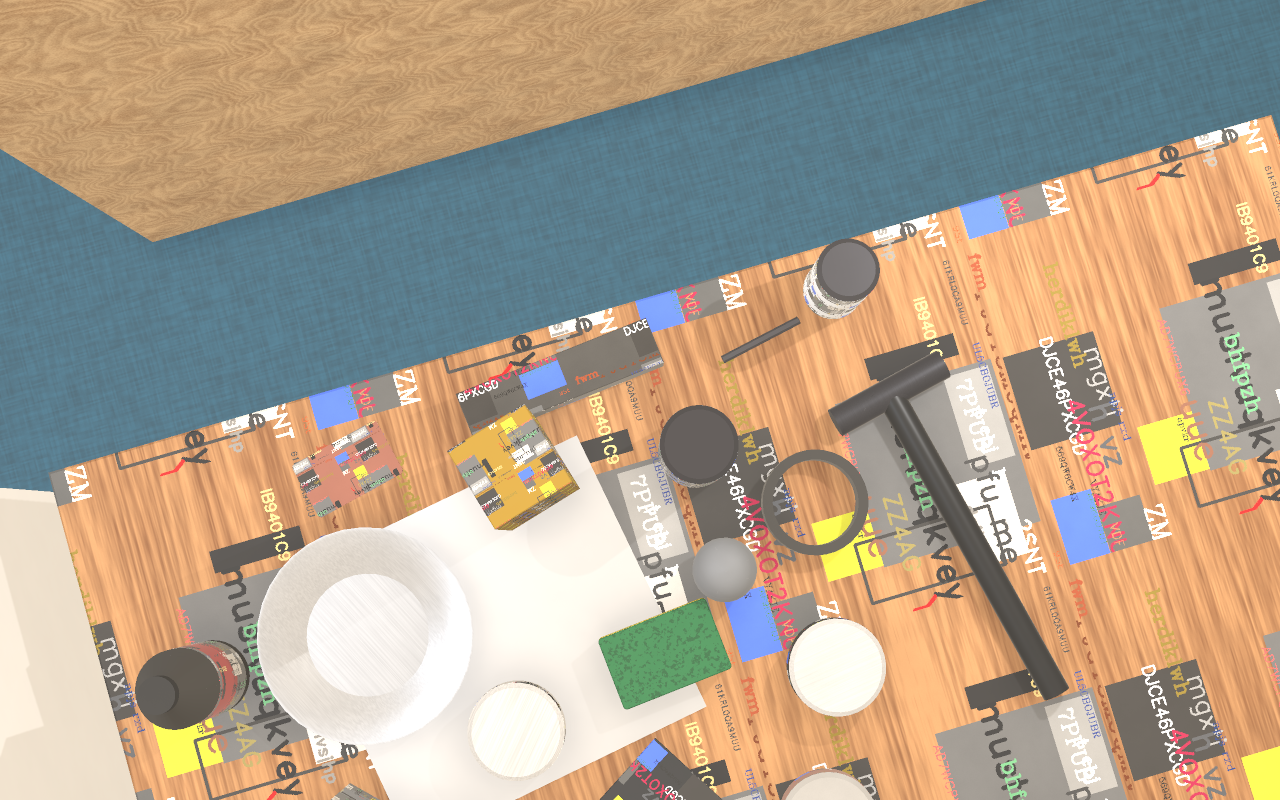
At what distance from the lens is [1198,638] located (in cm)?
166.4

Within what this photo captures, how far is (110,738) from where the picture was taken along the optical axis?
1.873 metres

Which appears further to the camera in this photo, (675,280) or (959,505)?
(675,280)

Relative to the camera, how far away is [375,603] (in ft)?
5.439

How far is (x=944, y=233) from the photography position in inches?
66.54

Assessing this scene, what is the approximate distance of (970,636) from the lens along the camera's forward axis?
65.49 inches

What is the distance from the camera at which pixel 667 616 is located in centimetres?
163.5

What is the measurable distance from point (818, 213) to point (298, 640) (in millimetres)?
1069

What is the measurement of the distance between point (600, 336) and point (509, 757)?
375 millimetres

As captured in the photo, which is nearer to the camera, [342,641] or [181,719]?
[181,719]

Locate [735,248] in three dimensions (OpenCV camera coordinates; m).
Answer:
(0.126, -0.199, 2.451)

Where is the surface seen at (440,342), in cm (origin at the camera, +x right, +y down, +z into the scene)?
(-26.1, -7.5, 244.2)

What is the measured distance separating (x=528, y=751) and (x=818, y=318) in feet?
1.518

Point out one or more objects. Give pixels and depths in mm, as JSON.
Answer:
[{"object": "plate", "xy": [365, 636], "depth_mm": 1656}]

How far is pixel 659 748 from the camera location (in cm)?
164.6

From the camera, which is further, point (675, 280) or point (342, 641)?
point (675, 280)

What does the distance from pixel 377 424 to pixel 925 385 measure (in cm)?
49.1

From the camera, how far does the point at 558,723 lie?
1620 mm
